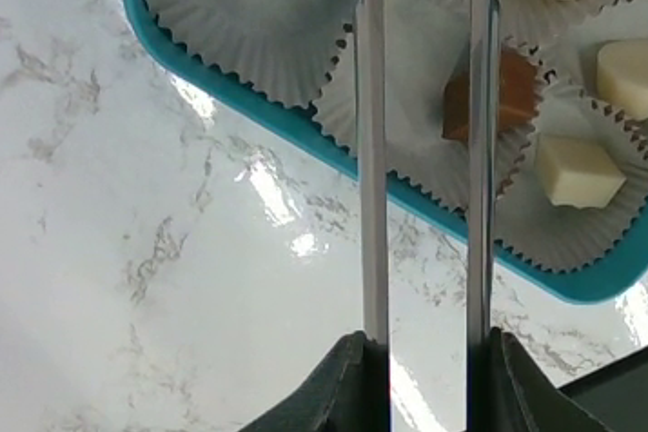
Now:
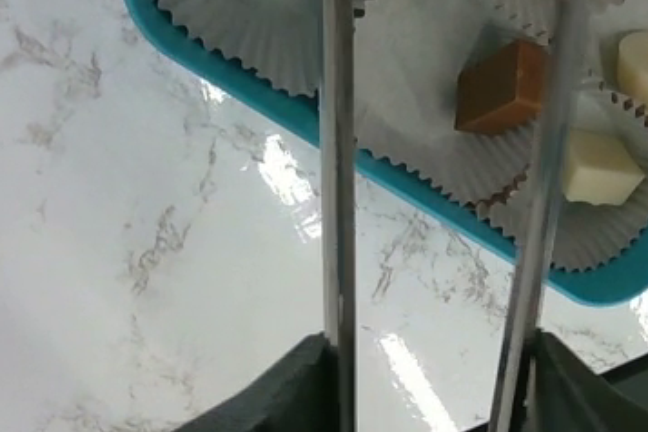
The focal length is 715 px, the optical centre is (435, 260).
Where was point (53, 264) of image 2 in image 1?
[54, 275]
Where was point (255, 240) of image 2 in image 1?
[250, 249]
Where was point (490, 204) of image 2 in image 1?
hidden
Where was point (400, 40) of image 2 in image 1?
[388, 53]
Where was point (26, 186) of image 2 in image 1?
[27, 199]
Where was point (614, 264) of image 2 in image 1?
[598, 264]
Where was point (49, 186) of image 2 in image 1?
[50, 199]
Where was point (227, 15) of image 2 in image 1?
[223, 31]
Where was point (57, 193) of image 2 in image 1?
[57, 206]
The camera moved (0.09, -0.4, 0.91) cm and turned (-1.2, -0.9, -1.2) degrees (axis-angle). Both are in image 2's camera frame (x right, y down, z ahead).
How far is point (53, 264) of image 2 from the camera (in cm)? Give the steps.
Same point in image 1: (54, 275)
Lens distortion: small
Without the rotation = (54, 275) rotated by (1.2, 0.9, 1.2) degrees = (68, 252)
Parallax in x = 68 − 53 = 15 px
Pixels from centre = 68 − 435 = -367 px
Depth = (focal length × move right − pixels from centre × move ahead) ÷ parallax = (715 × 0.09 − (-367) × 0.91) ÷ 15 = (64.35 − (-333.97)) ÷ 15 = 398.32 ÷ 15 = 26.6 cm
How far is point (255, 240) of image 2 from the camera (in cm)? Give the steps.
Same point in image 1: (250, 249)
Lens distortion: small
Without the rotation = (250, 249) rotated by (1.2, 0.9, 1.2) degrees = (262, 230)
Parallax in y = 230 − 240 = -10 px
Pixels from centre = 230 − 260 = -30 px
Depth = (focal length × move down − pixels from centre × move ahead) ÷ parallax = (715 × (-0.4) − (-30) × 0.91) ÷ (-10) = (-286 − (-27.3)) ÷ (-10) = -258.7 ÷ (-10) = 25.9 cm
